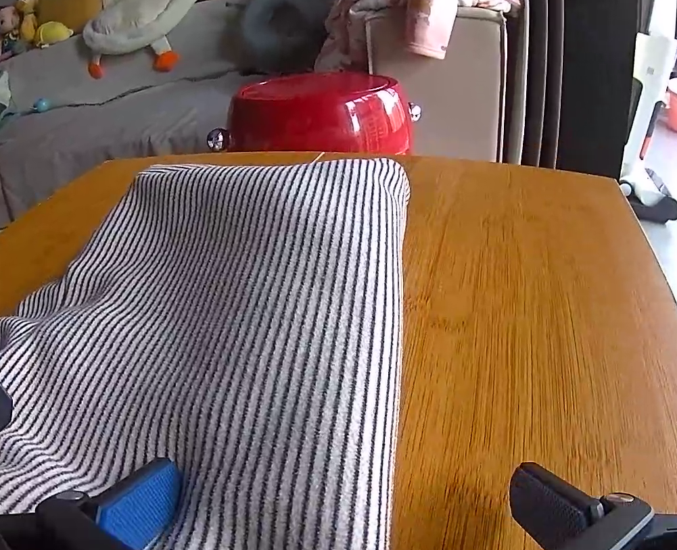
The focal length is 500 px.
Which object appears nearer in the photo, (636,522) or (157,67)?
(636,522)

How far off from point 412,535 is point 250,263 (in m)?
0.128

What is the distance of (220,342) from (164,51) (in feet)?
5.414

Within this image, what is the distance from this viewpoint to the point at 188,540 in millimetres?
123

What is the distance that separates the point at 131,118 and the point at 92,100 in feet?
2.317

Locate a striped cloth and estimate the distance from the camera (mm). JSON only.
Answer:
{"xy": [237, 323], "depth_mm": 188}

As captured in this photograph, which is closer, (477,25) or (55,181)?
(477,25)

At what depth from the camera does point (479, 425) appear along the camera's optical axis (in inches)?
7.05

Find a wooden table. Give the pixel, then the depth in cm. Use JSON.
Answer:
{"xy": [528, 309], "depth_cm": 24.0}

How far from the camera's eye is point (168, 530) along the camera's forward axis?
0.412ft

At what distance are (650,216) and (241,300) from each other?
176.8cm

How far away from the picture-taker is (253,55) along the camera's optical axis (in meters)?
1.388

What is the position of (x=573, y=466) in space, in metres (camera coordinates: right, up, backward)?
(0.085, -0.066, -0.157)

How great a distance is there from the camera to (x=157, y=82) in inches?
61.70

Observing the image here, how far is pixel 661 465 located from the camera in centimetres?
15.2

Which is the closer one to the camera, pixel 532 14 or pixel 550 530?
pixel 550 530

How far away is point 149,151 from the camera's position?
3.404ft

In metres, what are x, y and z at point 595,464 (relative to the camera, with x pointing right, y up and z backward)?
(0.094, -0.066, -0.157)

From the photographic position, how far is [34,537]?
7.0 cm

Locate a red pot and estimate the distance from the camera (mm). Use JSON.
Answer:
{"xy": [322, 110], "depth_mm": 601}

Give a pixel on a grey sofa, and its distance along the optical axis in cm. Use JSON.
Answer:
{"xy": [68, 113], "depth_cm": 142.9}
